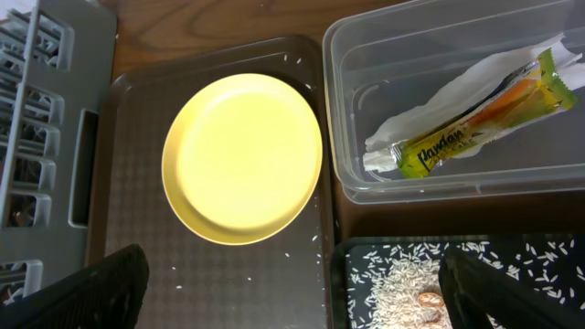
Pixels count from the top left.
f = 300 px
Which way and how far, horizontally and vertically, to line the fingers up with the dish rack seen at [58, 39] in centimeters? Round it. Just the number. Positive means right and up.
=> [-29, 6]
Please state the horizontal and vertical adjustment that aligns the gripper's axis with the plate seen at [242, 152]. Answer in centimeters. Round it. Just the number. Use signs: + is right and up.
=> [-5, -6]
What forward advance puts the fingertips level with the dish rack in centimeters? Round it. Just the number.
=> 32
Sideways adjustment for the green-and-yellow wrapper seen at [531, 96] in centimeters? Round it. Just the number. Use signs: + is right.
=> 18
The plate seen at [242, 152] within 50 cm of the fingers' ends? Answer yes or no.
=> Yes
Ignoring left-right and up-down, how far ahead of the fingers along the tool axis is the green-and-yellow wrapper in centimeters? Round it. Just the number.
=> 15
